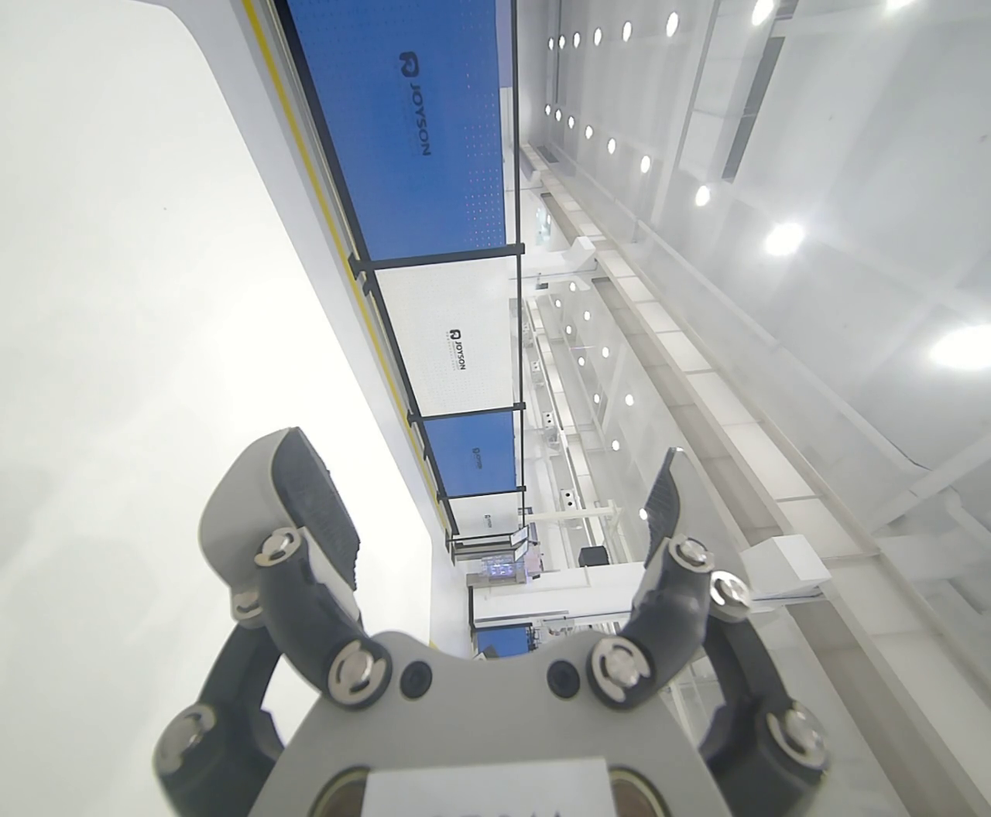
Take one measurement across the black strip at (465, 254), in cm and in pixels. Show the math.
Real size: about 100.3 cm
Opposite edges: (359, 267), (524, 248)
Size in pixels = sqrt((524 - 359)^2 + (267 - 248)^2) = 166 px
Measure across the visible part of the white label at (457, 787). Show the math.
Real size: about 3.5 cm
Opposite edges: (366, 787), (609, 787)
Size in pixels = 609 - 366 = 243 px
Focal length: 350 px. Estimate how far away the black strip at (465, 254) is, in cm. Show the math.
Depth = focal length * real size / size in pixels = 350 * 100.3 / 166 = 211.5 cm
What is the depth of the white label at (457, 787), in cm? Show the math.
Depth = focal length * real size / size in pixels = 350 * 3.5 / 243 = 5.0 cm
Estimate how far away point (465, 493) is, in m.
3.422
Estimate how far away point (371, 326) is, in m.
2.264
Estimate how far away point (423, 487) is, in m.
3.099
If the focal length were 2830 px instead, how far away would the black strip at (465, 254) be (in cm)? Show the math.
Depth = focal length * real size / size in pixels = 2830 * 100.3 / 166 = 1709.9 cm
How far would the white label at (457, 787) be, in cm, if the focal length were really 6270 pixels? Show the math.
Depth = focal length * real size / size in pixels = 6270 * 3.5 / 243 = 90.3 cm
